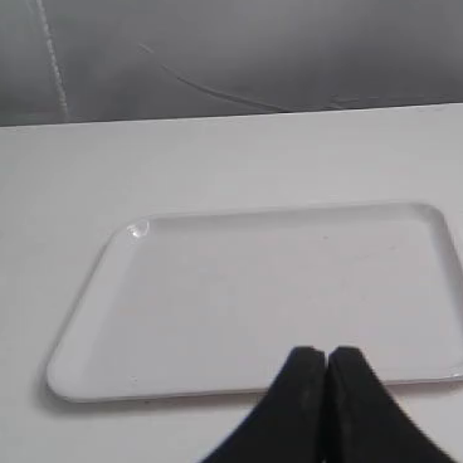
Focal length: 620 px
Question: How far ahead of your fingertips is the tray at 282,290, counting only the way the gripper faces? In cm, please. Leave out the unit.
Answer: 29.7

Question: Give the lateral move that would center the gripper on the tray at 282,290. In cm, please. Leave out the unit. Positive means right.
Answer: -2.2

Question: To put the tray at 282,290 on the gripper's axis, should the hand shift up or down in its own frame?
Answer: down

